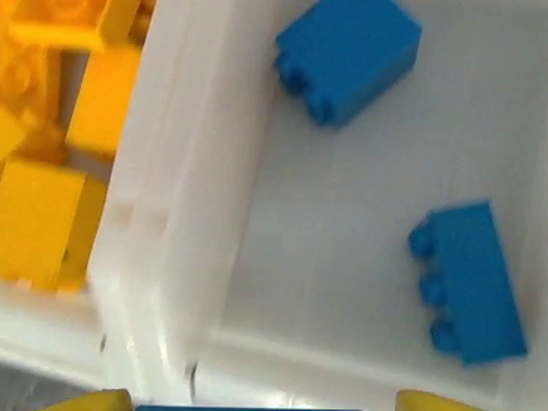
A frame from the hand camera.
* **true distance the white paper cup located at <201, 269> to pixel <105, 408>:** Not found.
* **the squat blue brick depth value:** 19.3 centimetres.
